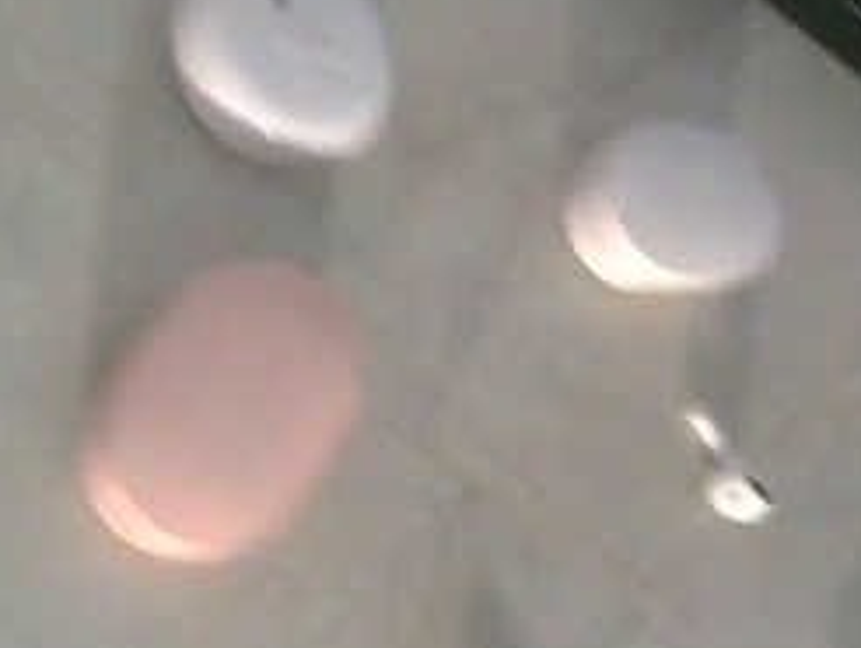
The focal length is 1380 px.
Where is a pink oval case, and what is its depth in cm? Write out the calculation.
Position in the image: (225, 418)
Edge pixels: (140, 549), (309, 279)
Apparent size = √((309 − 140)² + (549 − 279)²) = 319 px
True size ≈ 6.0 cm
Distance = focal length × true size / apparent size = 1380 × 6.0 / 319 = 26.0 cm
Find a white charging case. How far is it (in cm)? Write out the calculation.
Position in the image: (278, 40)
Edge pixels: (176, 54), (386, 54)
Apparent size = 386 − 176 = 210 px
True size ≈ 4.6 cm
Distance = focal length × true size / apparent size = 1380 × 4.6 / 210 = 30.2 cm
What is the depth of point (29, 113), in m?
0.273
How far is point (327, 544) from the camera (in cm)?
28.8
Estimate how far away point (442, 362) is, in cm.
31.8
